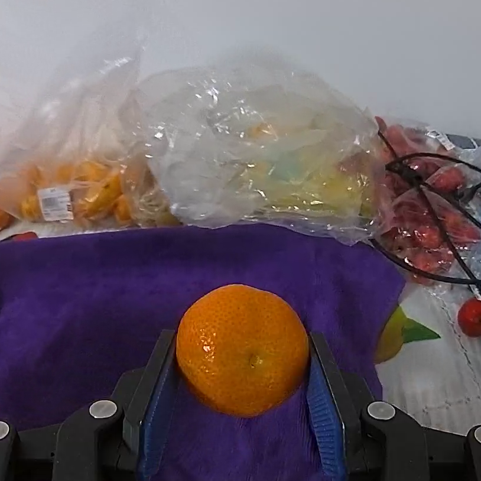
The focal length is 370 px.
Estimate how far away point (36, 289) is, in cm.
29.8
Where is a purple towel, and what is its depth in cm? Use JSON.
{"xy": [49, 319], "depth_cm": 27.2}
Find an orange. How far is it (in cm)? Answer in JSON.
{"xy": [243, 354], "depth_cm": 9.7}
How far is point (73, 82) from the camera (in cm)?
20.7
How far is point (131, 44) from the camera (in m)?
0.211
